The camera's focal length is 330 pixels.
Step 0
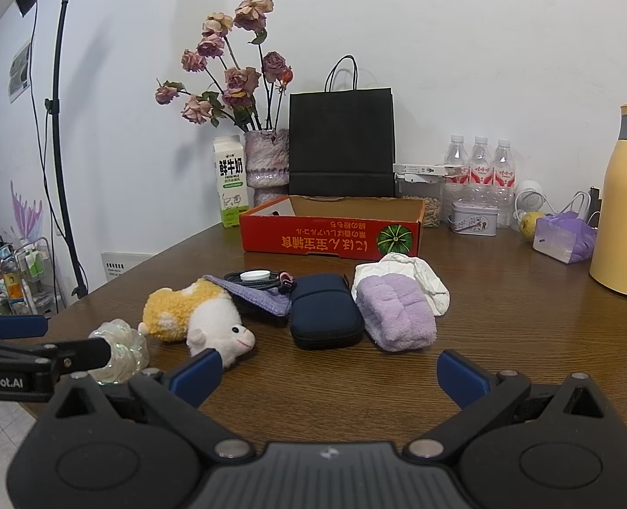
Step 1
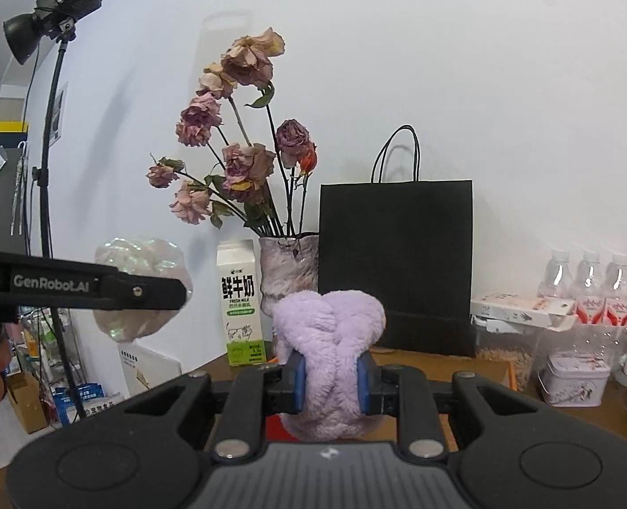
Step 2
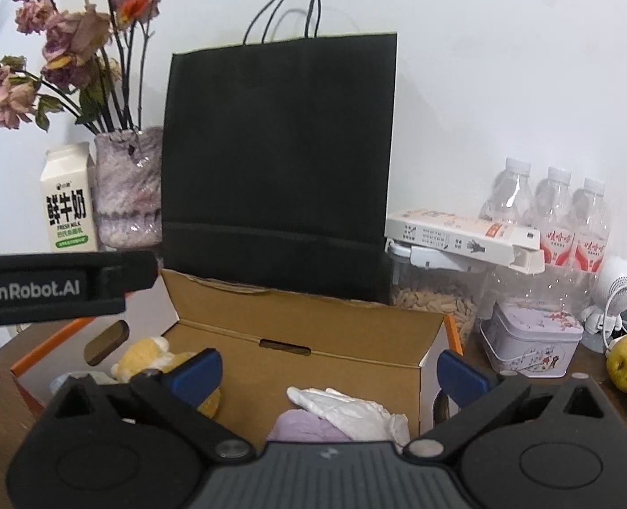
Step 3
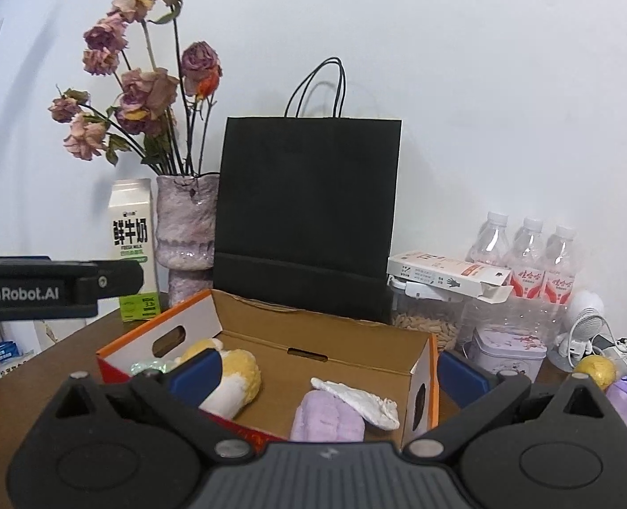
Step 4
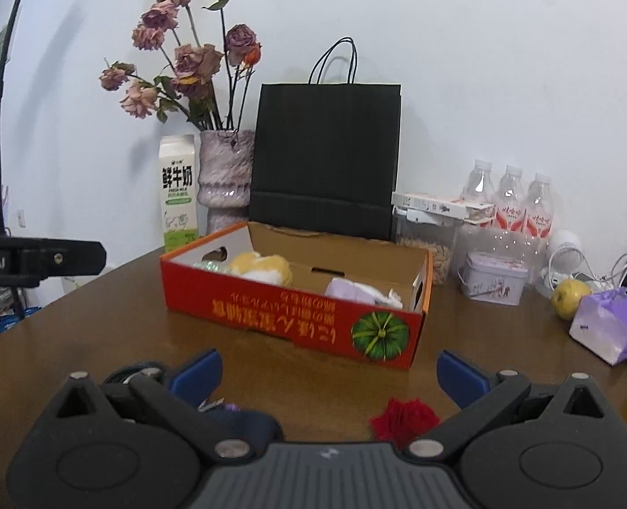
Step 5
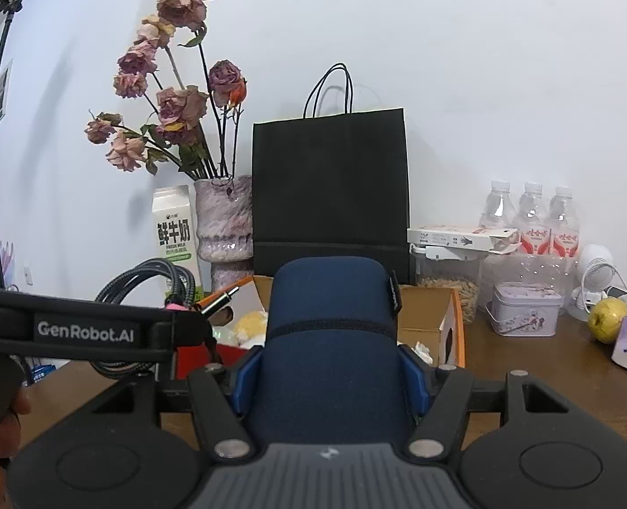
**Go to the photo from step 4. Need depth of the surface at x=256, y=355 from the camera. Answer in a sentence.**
The z-distance from the camera to the surface at x=256, y=355 is 0.337 m.

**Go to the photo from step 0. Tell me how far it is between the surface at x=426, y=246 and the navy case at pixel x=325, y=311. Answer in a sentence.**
The actual distance between the surface at x=426, y=246 and the navy case at pixel x=325, y=311 is close to 0.350 m.

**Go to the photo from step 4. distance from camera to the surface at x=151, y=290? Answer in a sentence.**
The surface at x=151, y=290 lies at roughly 0.466 m from the camera.

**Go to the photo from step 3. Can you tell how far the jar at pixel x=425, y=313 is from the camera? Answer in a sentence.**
Relative to the camera, the jar at pixel x=425, y=313 sits at a depth of 0.422 m.

